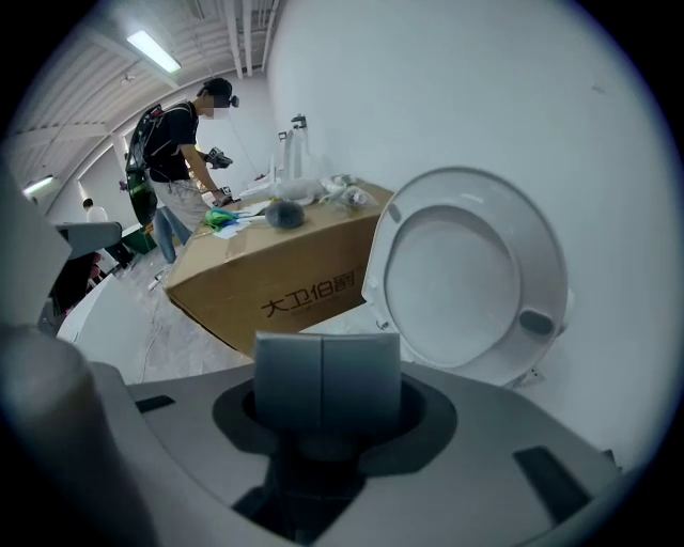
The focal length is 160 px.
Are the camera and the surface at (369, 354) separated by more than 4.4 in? No.
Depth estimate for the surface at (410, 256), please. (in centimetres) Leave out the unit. 28.5
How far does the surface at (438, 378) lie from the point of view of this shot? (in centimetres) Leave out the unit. 6.7
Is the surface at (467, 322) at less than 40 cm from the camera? Yes.
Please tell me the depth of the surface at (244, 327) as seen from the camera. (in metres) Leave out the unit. 0.516
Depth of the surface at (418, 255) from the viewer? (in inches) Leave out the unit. 10.5
